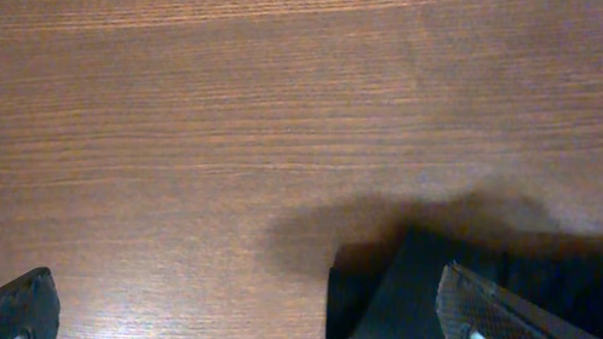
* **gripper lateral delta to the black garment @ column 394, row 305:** 8.3 cm to the right.
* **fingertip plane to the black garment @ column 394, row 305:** 9.2 cm.
